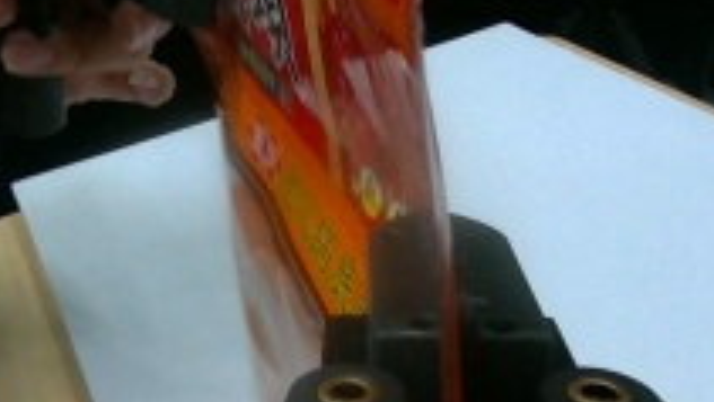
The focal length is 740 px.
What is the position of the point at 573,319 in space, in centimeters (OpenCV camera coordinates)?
(12.3, 6.8, 41.4)

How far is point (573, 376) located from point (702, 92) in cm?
169.6

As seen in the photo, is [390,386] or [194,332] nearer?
[390,386]

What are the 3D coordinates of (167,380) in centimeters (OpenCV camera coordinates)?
(-10.5, 10.0, 40.4)

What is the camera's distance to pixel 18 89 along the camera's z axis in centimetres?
28.7

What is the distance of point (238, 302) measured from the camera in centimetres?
45.2

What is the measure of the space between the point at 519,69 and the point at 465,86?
0.058m

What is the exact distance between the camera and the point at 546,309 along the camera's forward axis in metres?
0.422

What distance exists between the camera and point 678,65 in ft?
5.266

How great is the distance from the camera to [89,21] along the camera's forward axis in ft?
0.880

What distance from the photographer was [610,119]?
1.932 feet

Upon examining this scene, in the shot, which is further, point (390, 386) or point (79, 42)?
point (79, 42)

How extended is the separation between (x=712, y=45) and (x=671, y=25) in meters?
0.098

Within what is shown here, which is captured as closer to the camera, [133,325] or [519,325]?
[519,325]

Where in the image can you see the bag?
(319,92)

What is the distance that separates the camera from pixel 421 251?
9.0 centimetres

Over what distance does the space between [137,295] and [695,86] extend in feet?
4.773

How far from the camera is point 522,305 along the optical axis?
0.274 feet
